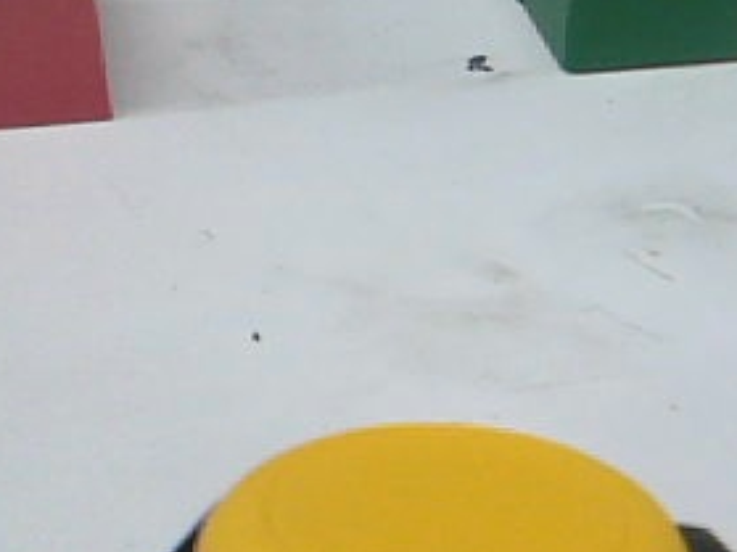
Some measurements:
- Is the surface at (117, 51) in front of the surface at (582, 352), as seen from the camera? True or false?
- False.
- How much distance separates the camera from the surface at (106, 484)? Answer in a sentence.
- The surface at (106, 484) is at a depth of 20.0 centimeters.
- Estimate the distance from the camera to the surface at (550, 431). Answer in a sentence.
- The distance between the lens and the surface at (550, 431) is 21.0 centimeters.
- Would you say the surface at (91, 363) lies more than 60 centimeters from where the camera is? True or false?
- False.
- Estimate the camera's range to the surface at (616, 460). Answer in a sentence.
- The z-distance from the camera to the surface at (616, 460) is 20.5 centimeters.
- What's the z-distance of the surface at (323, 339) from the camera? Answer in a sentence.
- Along the camera's viewing axis, the surface at (323, 339) is 22.7 centimeters out.
